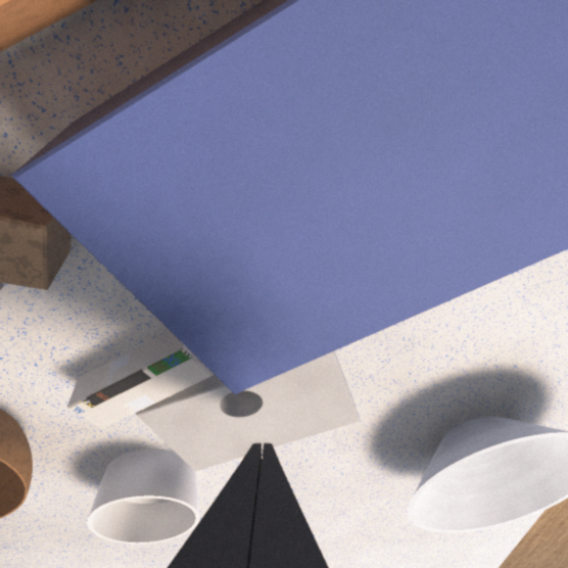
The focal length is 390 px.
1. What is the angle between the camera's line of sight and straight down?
Roughly 37 degrees
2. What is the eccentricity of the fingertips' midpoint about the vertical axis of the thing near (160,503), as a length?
Roughly 10.2 cm
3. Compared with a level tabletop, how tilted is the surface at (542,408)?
Roughly 0 degrees
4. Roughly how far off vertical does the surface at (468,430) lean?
Roughly 46 degrees
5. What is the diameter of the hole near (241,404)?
Roughly 2.0 cm
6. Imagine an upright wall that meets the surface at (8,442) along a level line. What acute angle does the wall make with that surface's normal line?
Roughly 77 degrees
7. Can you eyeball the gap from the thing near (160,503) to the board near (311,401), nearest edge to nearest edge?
Roughly 1.1 cm
